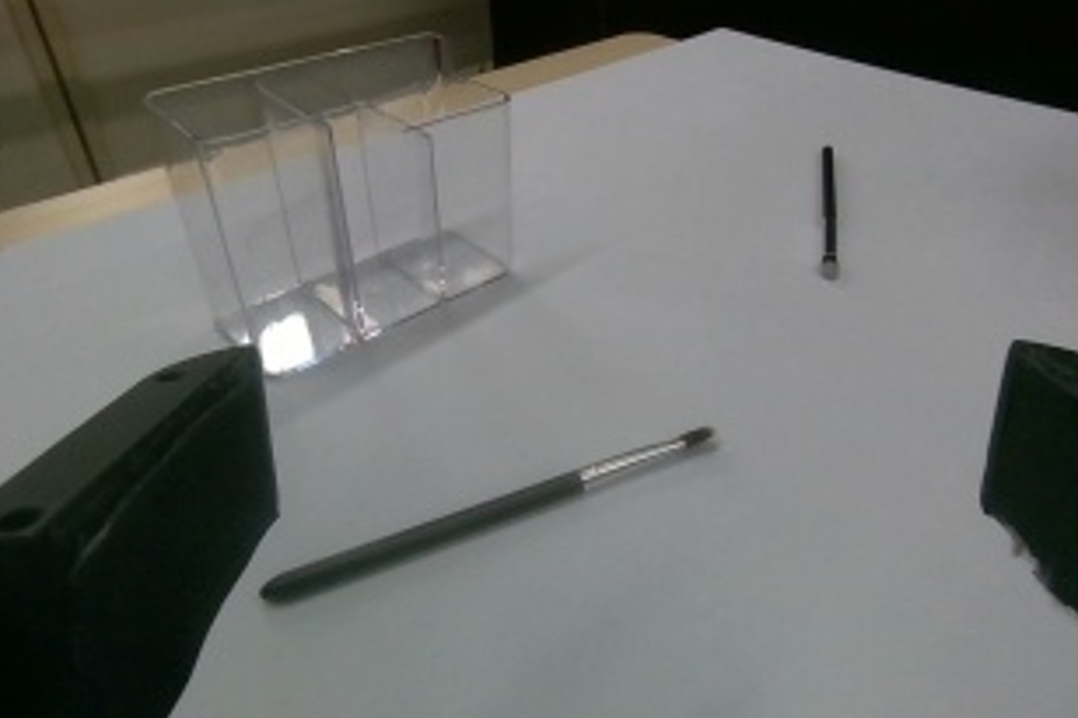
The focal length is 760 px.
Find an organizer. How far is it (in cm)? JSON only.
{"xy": [337, 152], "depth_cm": 27.0}
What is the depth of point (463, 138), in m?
0.306
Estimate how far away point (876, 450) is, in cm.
27.1
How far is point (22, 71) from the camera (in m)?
1.251
